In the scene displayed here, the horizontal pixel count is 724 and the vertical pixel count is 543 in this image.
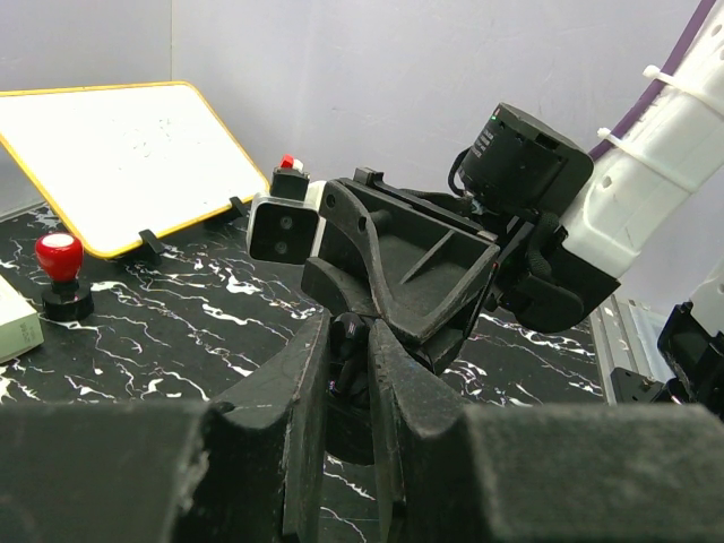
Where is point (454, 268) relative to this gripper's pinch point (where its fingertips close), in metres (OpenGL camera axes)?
(0.050, 0.022, -0.063)

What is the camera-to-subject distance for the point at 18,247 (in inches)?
18.84

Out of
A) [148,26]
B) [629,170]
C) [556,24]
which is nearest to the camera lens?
[629,170]

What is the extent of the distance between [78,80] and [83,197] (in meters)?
0.227

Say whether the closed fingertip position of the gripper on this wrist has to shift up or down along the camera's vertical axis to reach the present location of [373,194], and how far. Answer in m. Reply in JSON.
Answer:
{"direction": "up", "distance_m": 0.062}

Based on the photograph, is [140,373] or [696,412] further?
[140,373]

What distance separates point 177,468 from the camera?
0.032m

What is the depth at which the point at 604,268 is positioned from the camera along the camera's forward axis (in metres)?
0.292

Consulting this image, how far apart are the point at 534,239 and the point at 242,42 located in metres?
0.573

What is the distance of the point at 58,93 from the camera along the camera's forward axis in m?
0.505

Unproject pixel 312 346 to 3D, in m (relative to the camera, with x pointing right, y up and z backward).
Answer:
(-0.010, -0.018, -0.114)

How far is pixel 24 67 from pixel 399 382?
636 mm

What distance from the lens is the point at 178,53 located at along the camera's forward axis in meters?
0.709

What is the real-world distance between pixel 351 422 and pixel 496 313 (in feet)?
1.466

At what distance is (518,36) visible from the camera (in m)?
0.547

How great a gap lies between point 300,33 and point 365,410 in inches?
24.51

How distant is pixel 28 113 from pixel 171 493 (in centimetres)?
58.4

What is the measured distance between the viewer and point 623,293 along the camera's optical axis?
0.660 m

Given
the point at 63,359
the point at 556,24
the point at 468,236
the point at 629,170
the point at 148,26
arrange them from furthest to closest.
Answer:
the point at 148,26
the point at 556,24
the point at 63,359
the point at 629,170
the point at 468,236

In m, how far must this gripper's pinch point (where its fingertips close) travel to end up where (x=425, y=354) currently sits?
0.031

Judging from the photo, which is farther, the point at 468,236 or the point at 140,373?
the point at 140,373

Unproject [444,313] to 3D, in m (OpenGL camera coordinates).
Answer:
(0.035, -0.015, -0.173)

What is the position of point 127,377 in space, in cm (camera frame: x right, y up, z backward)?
(-18.9, -8.6, -36.8)

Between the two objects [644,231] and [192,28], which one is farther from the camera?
[192,28]

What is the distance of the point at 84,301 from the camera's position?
1.341 ft

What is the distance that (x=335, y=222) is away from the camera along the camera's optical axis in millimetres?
242

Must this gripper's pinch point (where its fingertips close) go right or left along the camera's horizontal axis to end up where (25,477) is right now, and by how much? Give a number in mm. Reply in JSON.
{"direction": "left", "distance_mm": 21}
